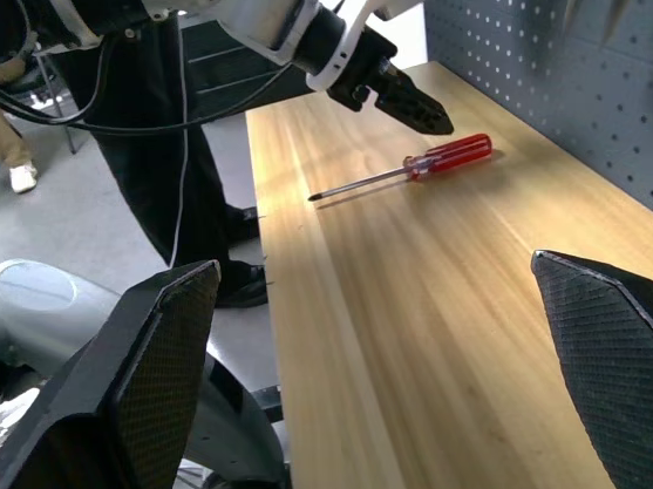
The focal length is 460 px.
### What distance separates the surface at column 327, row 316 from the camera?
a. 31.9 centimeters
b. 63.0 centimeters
a

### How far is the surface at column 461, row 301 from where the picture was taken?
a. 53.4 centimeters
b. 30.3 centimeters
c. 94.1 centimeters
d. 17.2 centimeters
b

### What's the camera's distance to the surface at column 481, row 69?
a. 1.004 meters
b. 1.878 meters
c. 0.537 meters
c

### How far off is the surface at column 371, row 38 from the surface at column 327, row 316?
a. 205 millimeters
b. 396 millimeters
a

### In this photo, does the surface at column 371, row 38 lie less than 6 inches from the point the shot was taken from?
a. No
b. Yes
a

